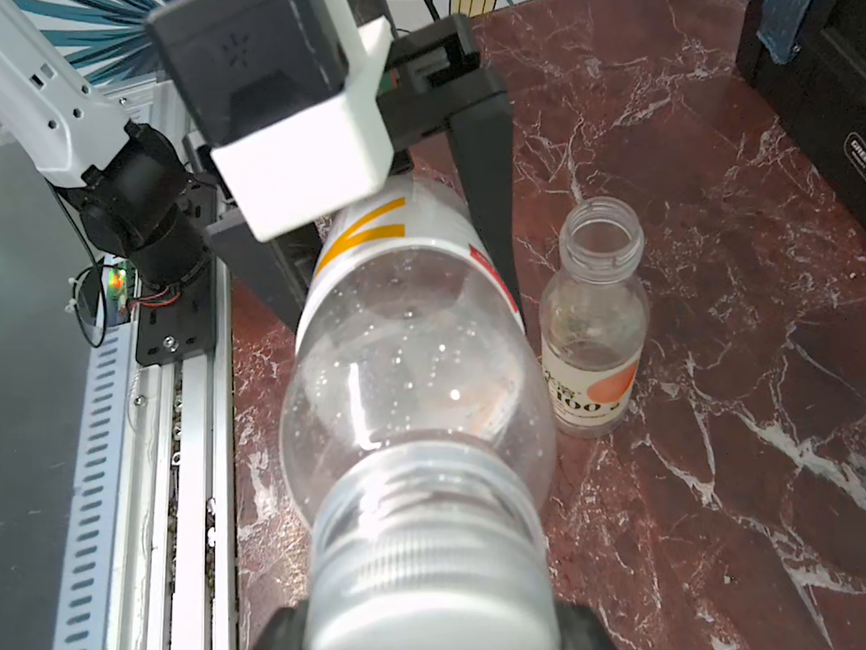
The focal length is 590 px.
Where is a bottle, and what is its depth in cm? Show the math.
Location: (594, 308)
Edge pixels: (541, 319), (648, 315)
Span in pixels = sqrt((648 - 541)**2 + (319 - 315)**2) = 107 px
Real span ~ 6.0 cm
Distance = focal length * real span / span in pixels = 590 * 6.0 / 107 = 33.1 cm
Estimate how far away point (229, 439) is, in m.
0.488
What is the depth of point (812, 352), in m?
0.444
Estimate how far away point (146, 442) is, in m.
0.491
